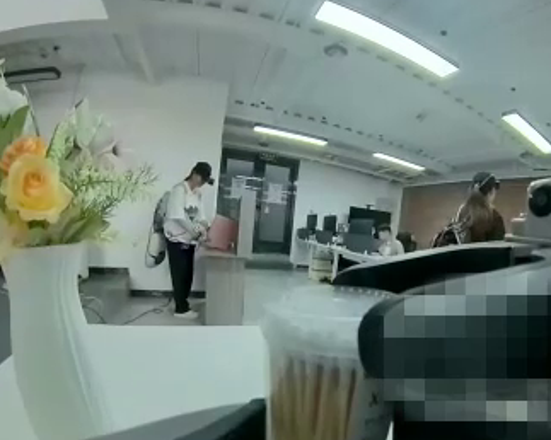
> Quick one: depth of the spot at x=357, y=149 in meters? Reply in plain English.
Roughly 5.09m.
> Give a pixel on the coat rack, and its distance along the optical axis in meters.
I'd need a view that shows the coat rack, and this one doesn't.
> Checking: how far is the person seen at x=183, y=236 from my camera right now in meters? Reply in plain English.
2.64m, roughly.
